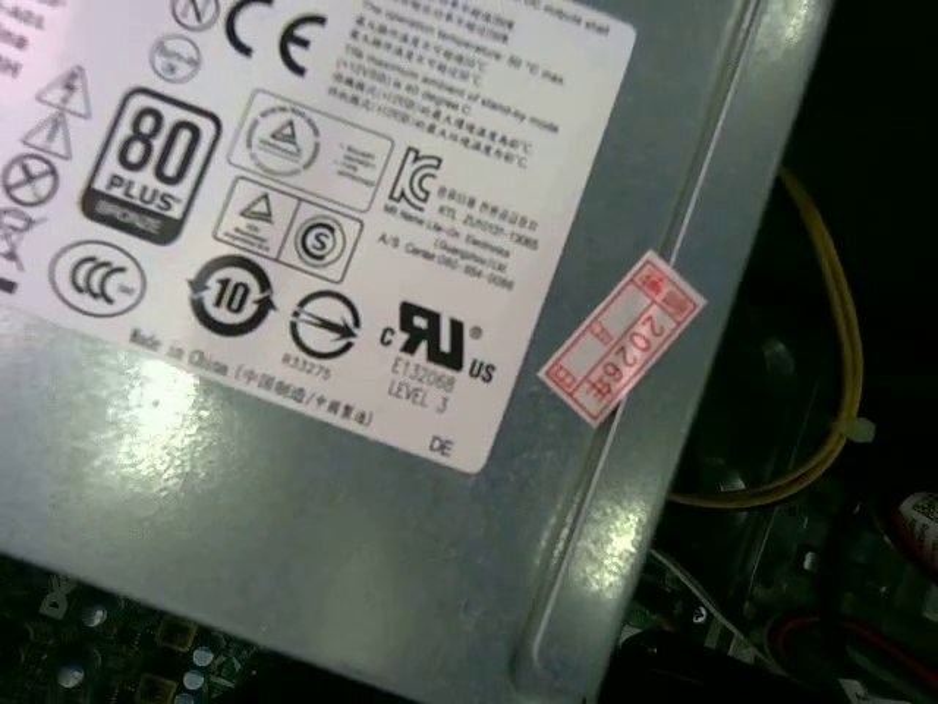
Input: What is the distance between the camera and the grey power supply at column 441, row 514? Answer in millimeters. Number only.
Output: 49
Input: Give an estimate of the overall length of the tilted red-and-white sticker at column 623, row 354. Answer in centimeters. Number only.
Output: 1.5
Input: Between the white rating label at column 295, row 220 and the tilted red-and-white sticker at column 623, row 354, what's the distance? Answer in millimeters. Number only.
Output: 31
